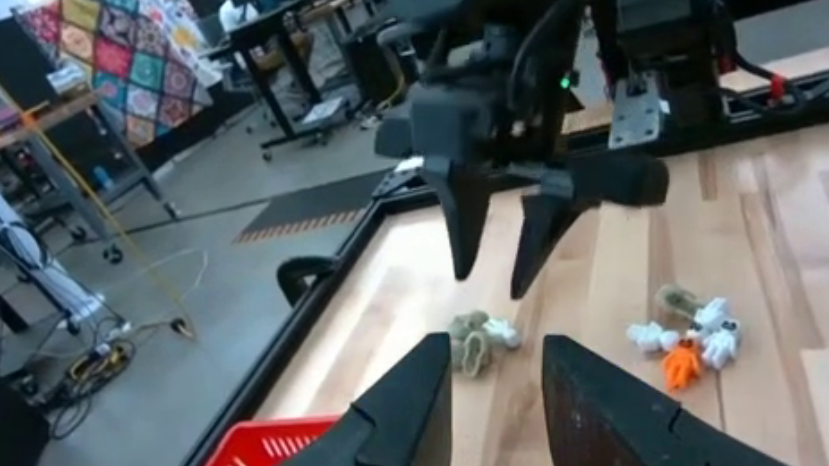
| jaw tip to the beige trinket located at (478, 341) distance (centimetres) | 32.5 |
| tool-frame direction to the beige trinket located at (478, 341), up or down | down |
